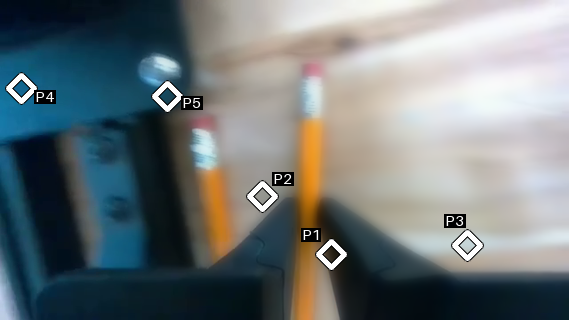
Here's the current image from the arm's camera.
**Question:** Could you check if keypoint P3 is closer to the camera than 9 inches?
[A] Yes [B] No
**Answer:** A

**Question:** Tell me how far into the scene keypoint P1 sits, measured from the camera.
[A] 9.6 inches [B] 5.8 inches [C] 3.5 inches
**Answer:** C

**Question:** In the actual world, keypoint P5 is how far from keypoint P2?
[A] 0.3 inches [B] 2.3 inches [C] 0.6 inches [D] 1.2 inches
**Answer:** B

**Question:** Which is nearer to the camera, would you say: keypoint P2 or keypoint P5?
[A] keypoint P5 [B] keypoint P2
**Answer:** A

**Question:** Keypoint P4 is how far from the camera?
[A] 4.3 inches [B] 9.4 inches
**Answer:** A

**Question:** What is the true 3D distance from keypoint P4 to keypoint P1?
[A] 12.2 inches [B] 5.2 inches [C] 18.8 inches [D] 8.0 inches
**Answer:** B

